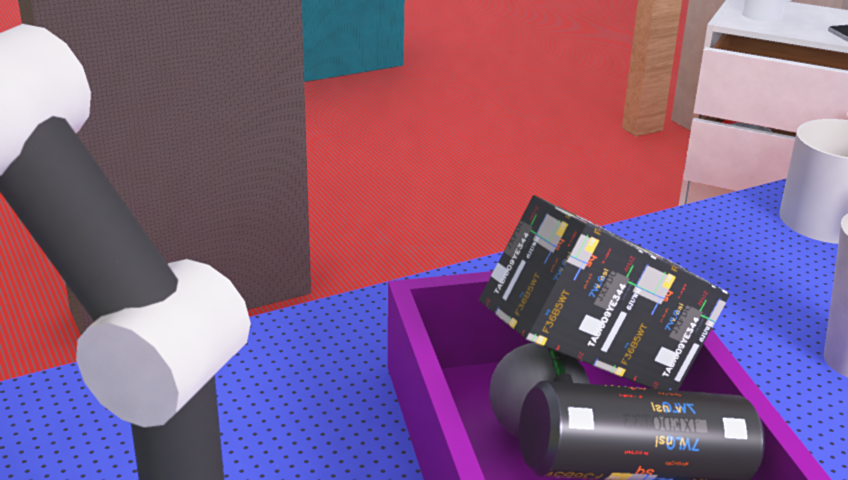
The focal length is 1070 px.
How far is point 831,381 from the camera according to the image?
2.596 feet

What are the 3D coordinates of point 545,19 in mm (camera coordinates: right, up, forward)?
(469, 852, 4150)

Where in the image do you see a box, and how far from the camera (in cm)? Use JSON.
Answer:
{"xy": [601, 298], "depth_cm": 64.0}

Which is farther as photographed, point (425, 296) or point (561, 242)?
point (425, 296)

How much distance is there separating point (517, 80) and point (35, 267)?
174.0cm

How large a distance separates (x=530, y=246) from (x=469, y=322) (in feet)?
0.439

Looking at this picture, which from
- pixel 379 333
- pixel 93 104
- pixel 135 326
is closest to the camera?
pixel 135 326

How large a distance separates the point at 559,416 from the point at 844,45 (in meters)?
1.523

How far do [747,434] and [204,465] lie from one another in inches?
12.11

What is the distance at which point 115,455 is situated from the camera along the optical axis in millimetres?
703

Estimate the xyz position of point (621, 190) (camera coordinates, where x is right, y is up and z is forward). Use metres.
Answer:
(0.533, 0.134, 2.899)

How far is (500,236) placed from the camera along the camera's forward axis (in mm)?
2664

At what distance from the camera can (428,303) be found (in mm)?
757

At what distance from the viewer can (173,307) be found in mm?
459

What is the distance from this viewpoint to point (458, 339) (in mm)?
779

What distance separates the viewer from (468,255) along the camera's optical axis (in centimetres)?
258.0

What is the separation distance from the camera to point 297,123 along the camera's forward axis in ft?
7.208

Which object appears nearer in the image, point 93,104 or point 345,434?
point 345,434
